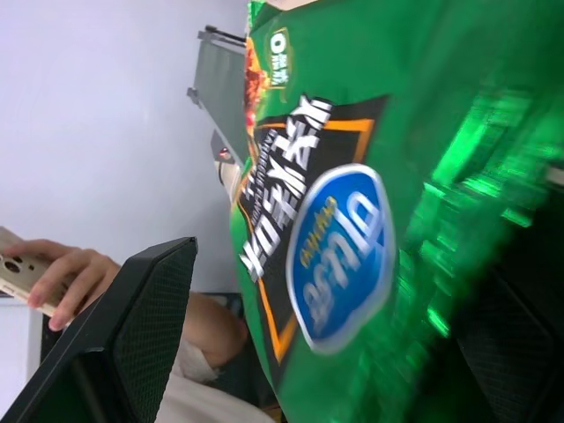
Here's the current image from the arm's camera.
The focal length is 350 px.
Prompt: How far is pixel (480, 132) from me, looking through this camera? (Unit: centimetres)
Response: I'd say 5.8 cm.

Prompt: Which is further off, pixel (142, 353) or pixel (274, 111)?
Response: That's pixel (274, 111).

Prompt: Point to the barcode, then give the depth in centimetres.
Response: I'd need a view that shows the barcode, and this one doesn't.

Prompt: Locate the bag with one point.
Response: (352, 220)

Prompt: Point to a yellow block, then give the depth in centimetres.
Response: There isn't a yellow block in this view.

